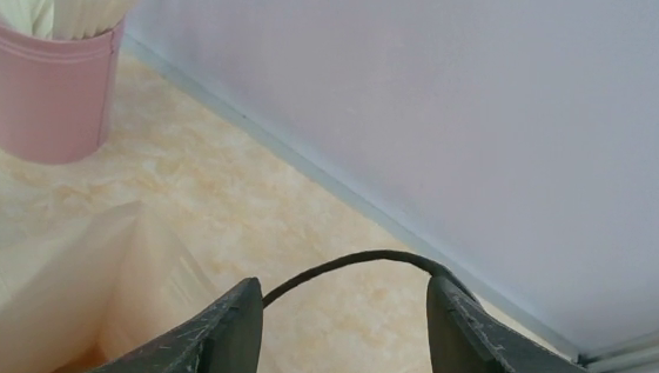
camera to the spot at (471, 340) distance pls
Use inches.
Answer:
roughly 3.8 inches
Does the spot at (358, 171) fall at a range of less than 14 inches from the camera? Answer yes or no.
Answer:
no
What is the distance between the camera and the spot at (321, 141), in inches?
Answer:
roughly 23.6 inches
Could you estimate how far the spot at (173, 51) is from the camera, in inches?
Answer:
roughly 23.3 inches
Estimate how far from the lens the spot at (519, 85) is. Use inches.
Answer:
roughly 18.0 inches
Can you estimate how far the spot at (358, 171) is from the spot at (566, 141), in inches?
Answer:
roughly 9.2 inches
Looking at this photo, what's the depth of the spot at (566, 141), in inches?
Answer:
roughly 18.6 inches
What distance separates the spot at (519, 85) from the spot at (570, 114), in inches?
Answer:
roughly 2.1 inches
